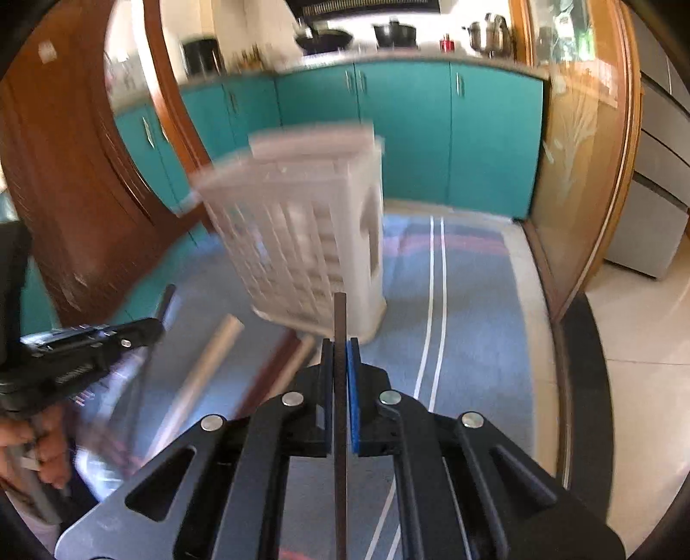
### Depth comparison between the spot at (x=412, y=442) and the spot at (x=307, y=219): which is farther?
the spot at (x=307, y=219)

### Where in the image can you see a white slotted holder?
(x=311, y=241)

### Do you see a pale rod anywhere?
yes

